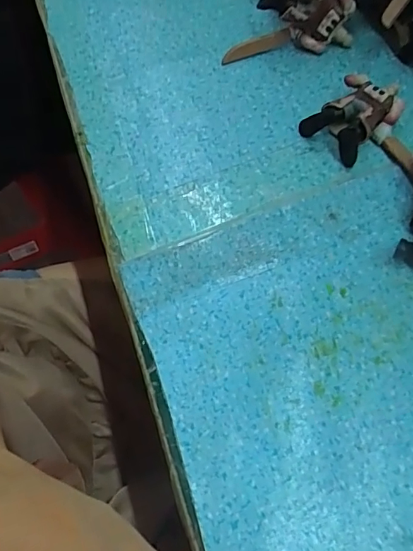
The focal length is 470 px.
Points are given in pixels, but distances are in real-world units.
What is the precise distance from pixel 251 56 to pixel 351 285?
0.16m

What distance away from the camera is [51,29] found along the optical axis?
1.017 feet

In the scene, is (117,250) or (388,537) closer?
(388,537)

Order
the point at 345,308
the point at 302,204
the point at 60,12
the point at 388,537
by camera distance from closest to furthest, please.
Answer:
the point at 388,537
the point at 345,308
the point at 302,204
the point at 60,12

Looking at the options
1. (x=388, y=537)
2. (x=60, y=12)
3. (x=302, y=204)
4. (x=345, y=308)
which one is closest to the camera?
(x=388, y=537)

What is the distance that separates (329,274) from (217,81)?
0.14m

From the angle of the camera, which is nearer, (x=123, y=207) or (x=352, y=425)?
(x=352, y=425)

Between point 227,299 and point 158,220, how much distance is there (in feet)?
0.19

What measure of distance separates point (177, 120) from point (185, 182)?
0.147 ft

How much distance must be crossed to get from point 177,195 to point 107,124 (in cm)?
6.4

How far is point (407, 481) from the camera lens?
0.604 feet

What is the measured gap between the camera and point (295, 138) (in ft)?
0.87

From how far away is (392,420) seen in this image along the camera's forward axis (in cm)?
19.5

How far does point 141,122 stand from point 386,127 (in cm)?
13.7

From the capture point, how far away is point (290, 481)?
18.5 centimetres

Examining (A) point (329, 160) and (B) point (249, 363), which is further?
(A) point (329, 160)

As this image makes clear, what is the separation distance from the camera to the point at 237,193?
0.25m

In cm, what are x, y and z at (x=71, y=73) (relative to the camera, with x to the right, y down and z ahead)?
(-8.3, -12.4, 29.3)

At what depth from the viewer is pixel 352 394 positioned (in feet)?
0.66

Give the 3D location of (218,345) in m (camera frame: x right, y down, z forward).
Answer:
(0.005, 0.032, 0.213)

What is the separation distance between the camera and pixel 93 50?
0.30 meters

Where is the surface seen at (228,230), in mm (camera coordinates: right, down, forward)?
(11, -23, 239)

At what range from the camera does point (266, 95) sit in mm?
280
